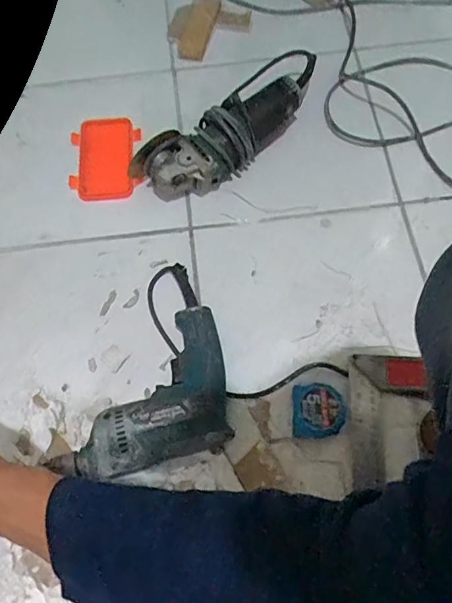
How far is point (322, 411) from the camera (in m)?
0.53
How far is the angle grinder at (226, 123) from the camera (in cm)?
68.9
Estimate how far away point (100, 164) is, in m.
0.70
